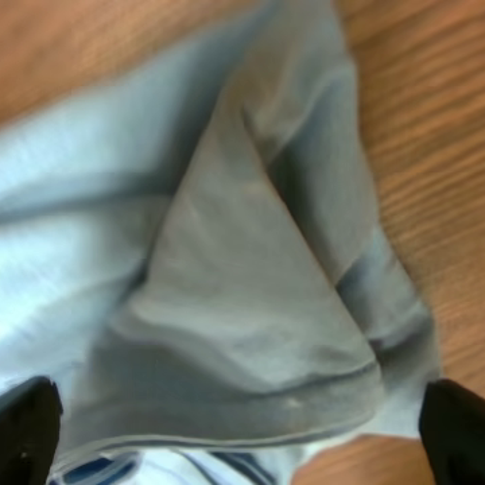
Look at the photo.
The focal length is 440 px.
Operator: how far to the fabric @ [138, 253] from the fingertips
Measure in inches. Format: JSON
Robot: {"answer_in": 3.4}
